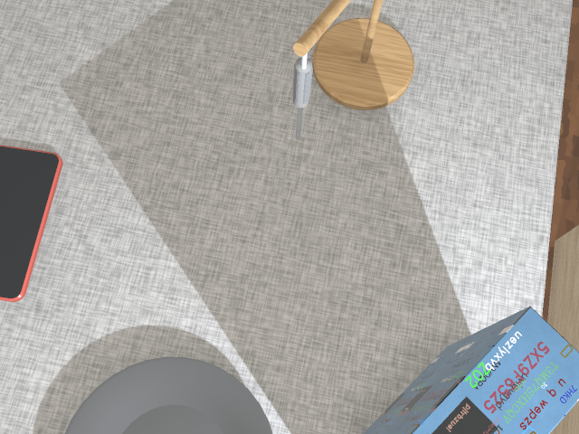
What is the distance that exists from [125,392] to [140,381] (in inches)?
0.64

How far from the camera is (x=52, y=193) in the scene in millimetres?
623

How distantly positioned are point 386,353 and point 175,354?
0.637ft

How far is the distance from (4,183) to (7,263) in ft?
0.269

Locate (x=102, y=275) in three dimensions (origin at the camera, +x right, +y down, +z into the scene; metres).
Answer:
(-0.177, 0.055, 0.604)

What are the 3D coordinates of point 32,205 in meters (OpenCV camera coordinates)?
(-0.248, -0.011, 0.616)

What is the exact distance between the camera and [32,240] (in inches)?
23.81

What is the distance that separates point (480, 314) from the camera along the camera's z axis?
1.966 ft

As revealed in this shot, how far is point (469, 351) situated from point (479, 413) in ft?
0.253

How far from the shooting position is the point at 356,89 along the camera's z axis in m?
0.658

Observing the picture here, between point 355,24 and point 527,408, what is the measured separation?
45.1cm

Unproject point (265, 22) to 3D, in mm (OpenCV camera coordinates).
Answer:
(-26, -215, 698)

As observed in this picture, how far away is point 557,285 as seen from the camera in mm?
1406

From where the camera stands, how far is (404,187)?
63.9 cm

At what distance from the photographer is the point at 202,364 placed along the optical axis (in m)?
0.556

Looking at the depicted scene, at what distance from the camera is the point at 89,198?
2.061ft

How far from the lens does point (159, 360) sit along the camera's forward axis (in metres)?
0.556
